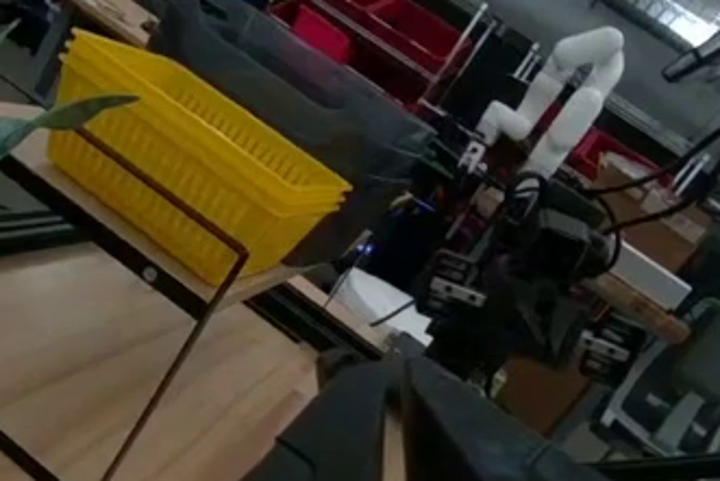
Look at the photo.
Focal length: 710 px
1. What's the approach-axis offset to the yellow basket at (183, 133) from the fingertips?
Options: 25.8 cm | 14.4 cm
25.8 cm
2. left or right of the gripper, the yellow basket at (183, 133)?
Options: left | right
left
